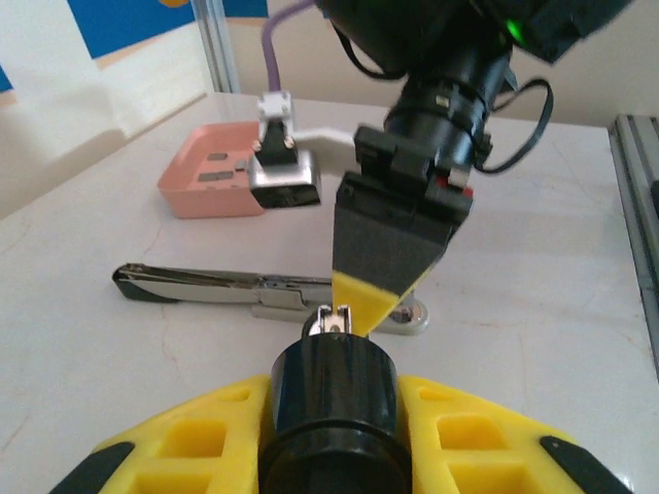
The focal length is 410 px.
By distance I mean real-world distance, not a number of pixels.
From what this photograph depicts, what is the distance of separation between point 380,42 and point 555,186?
36.3 centimetres

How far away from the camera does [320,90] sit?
0.80m

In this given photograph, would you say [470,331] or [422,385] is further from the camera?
[470,331]

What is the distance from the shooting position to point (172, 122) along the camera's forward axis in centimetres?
71.7

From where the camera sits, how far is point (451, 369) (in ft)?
1.00

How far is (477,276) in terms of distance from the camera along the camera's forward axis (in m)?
0.38

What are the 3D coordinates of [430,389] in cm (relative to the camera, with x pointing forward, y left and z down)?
(8.2, -2.1, 2.9)

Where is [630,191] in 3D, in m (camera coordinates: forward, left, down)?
(0.470, -0.353, -0.064)

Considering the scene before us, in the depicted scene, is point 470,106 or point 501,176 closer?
point 470,106

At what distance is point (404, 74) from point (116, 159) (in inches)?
21.33

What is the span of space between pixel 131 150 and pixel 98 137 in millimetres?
52

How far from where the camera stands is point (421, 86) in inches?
9.10

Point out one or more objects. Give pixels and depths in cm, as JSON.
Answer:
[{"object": "tray", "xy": [206, 202], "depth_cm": 46.0}, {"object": "open stapler", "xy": [206, 286], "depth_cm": 35.5}, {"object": "staples", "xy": [217, 169], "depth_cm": 56.5}]

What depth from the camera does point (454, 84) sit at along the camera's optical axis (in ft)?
0.74

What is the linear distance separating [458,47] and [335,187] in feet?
0.97

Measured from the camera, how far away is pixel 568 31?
205 mm

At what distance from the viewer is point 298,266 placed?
406 mm

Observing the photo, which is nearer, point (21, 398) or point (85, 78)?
point (21, 398)
